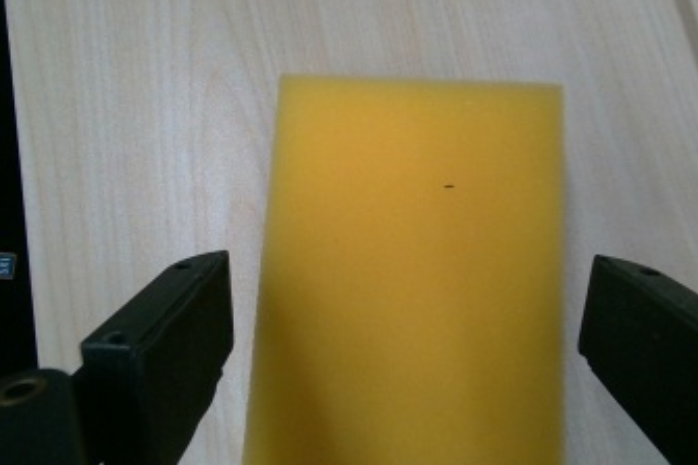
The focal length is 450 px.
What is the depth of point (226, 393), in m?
0.134
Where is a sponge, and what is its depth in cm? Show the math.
Position in the image: (411, 274)
Edge pixels: (260, 283), (560, 285)
Apparent size = sqrt((560 - 260)^2 + (285 - 283)^2) = 300 px
Physical size: about 6.8 cm
Depth = focal length * physical size / apparent size = 450 * 6.8 / 300 = 10.2 cm
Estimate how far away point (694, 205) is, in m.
0.135
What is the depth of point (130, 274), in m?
0.141
